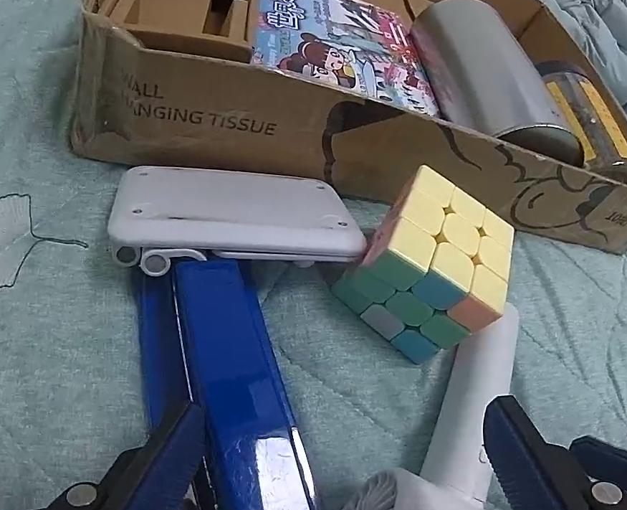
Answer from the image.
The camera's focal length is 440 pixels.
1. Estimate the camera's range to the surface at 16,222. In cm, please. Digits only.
17.8
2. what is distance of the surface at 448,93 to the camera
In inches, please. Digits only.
10.6
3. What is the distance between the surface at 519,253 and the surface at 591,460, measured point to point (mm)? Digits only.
159
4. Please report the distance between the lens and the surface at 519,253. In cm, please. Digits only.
28.5
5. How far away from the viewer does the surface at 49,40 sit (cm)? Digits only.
25.3
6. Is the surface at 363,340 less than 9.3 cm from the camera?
nope
